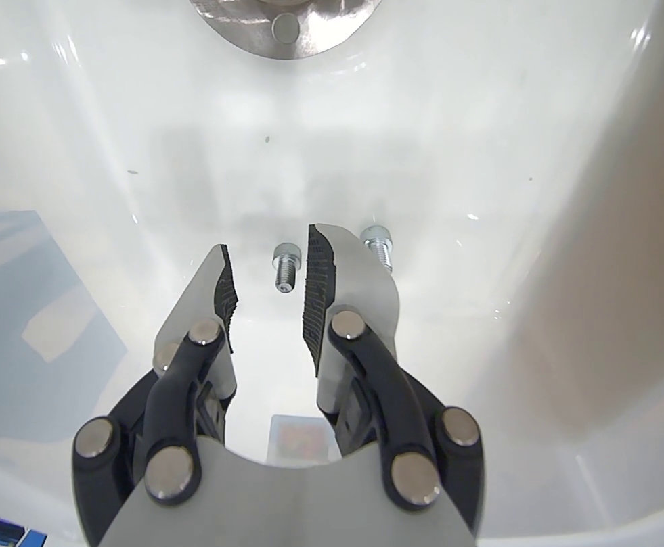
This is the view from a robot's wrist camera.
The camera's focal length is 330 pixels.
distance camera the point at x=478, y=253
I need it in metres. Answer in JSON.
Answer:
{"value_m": 0.144}
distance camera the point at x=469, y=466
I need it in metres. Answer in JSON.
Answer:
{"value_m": 0.068}
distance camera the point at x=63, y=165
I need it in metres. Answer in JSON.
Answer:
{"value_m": 0.110}
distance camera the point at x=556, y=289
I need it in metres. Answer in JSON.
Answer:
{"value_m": 0.141}
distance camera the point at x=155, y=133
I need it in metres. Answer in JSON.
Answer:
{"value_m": 0.105}
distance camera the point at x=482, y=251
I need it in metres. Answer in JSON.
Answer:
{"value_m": 0.143}
